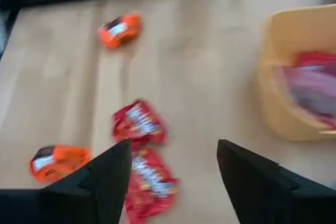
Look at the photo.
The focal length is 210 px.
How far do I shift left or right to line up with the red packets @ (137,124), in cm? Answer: 3.4 cm to the left
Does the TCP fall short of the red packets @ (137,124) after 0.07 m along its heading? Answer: yes
